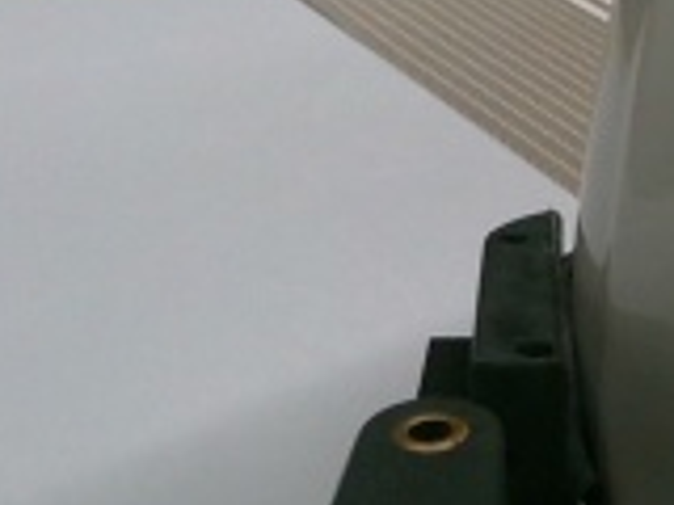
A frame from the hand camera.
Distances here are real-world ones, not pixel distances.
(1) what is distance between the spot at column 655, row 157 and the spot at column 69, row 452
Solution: Roughly 19.9 centimeters.
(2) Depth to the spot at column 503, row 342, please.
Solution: I'd estimate 8.1 centimeters.
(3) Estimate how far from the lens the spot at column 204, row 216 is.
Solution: Somewhere near 31.9 centimeters.
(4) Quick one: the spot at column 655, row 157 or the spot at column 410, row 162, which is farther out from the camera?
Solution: Probably the spot at column 410, row 162.
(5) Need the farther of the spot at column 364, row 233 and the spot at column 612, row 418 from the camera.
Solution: Looks like the spot at column 364, row 233.
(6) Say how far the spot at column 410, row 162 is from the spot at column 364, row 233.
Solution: About 5.3 centimeters apart.
